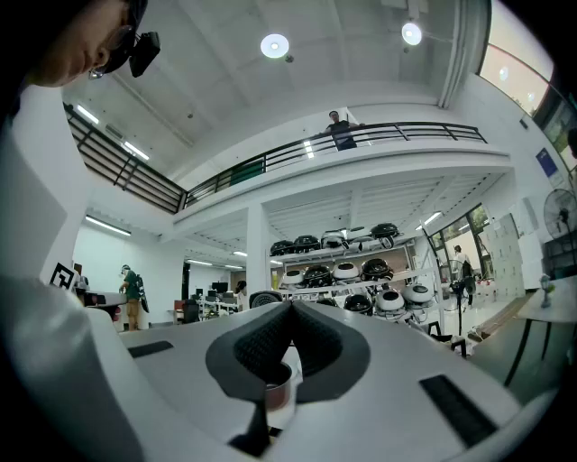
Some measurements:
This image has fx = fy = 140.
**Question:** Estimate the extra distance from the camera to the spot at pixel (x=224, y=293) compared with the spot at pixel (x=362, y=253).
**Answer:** About 3.48 m.

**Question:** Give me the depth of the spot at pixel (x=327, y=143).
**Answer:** About 2.16 m.

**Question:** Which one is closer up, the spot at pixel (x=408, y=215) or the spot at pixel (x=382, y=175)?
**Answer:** The spot at pixel (x=382, y=175).

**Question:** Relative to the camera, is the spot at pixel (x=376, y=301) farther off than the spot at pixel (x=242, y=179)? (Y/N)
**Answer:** N.

